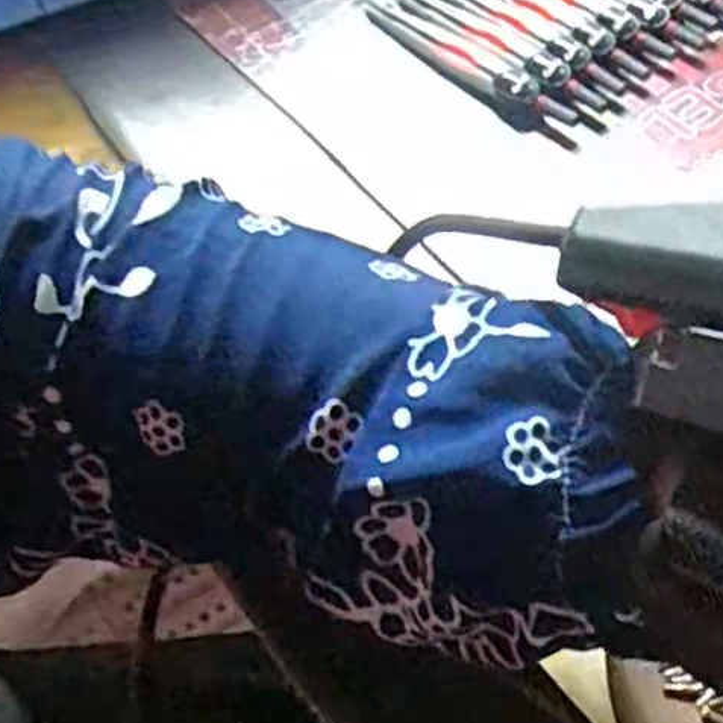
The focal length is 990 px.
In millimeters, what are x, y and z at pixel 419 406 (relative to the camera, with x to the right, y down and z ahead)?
(12, 8, 184)

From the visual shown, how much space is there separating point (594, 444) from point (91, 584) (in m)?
0.596

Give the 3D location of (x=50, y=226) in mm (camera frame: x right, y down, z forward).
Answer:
(-64, -29, 225)

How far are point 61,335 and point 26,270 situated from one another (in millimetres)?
18

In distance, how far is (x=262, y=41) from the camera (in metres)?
0.460

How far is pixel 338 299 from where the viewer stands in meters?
0.204

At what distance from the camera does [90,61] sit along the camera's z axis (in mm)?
465

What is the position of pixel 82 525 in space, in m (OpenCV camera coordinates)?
(-0.064, 0.038, 0.255)

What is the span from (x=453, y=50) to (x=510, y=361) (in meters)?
0.277

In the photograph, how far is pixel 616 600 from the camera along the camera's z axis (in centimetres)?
16.3

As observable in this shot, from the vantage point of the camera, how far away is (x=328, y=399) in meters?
0.194

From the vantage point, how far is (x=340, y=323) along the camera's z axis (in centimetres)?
20.0

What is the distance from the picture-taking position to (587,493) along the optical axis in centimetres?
16.4

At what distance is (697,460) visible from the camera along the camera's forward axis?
15.2 centimetres

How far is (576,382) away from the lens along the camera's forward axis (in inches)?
6.89

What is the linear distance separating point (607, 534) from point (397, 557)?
4.7 centimetres

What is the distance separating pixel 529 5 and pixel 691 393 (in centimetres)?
33.3
